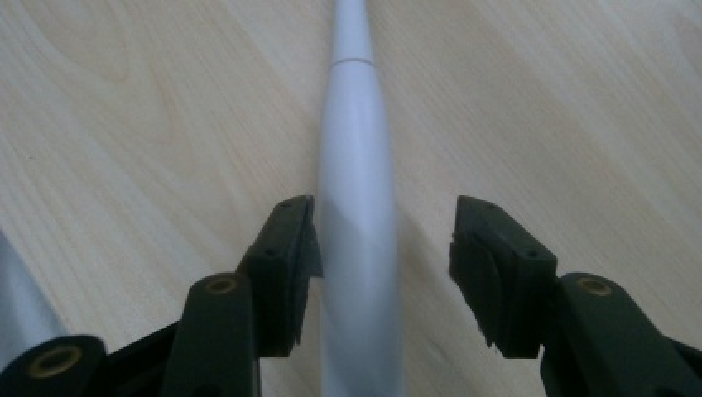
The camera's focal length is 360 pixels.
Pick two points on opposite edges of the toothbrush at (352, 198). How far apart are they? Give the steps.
Actual size ≈ 2.0 cm
Endpoints: (320, 199), (393, 198)
Size in the image = √((393 − 320)² + (199 − 198)²) = 73 px
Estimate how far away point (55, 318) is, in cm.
12.4
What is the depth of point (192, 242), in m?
0.129
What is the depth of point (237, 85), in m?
0.138
